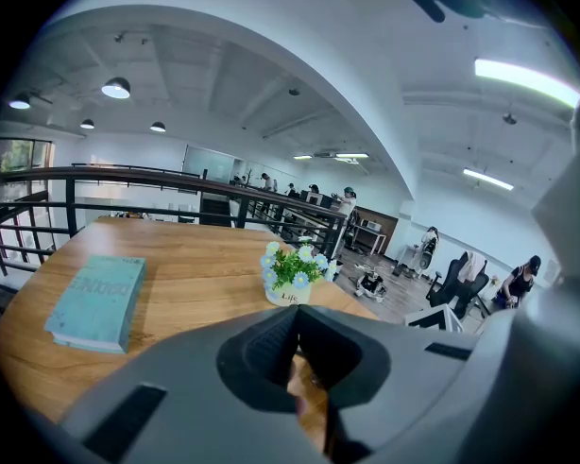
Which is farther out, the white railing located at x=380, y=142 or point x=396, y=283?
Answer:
no white railing in this image
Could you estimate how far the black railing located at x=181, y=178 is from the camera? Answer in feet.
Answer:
about 2.4 feet
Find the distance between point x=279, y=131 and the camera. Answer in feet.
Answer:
about 14.4 feet
